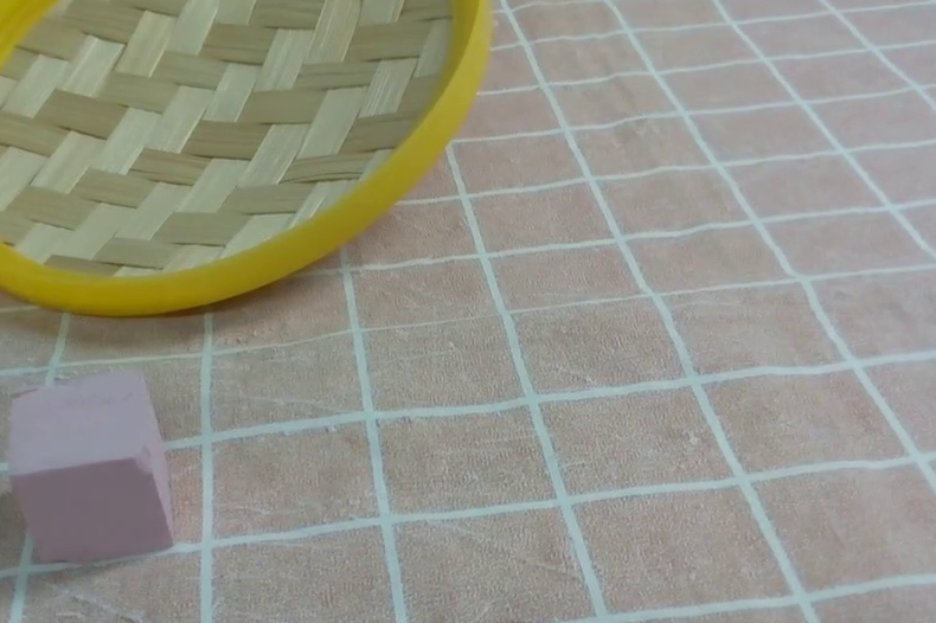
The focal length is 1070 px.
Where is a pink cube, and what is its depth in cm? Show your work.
Pixel: (84, 434)
Endpoints: (73, 381), (104, 559)
Size in pixels = √((104 − 73)² + (559 − 381)²) = 181 px
Physical size ≈ 4.8 cm
Distance = focal length × physical size ÷ size in pixels = 1070 × 4.8 ÷ 181 = 28.4 cm
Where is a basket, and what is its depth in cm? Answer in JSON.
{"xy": [174, 132], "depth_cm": 42.3}
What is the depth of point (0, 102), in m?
0.442
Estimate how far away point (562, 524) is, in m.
0.280
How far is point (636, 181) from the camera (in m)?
0.400
